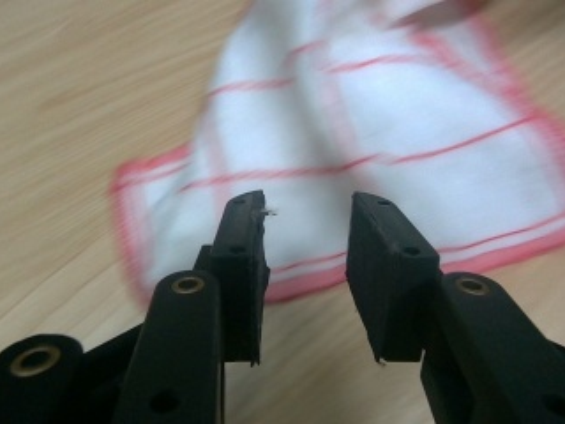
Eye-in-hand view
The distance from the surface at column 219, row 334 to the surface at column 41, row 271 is 0.122 m.
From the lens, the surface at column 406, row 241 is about 0.079 m away.
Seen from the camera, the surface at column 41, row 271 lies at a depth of 0.148 m.
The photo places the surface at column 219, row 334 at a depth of 0.061 m.
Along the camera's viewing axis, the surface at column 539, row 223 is 0.151 m out.
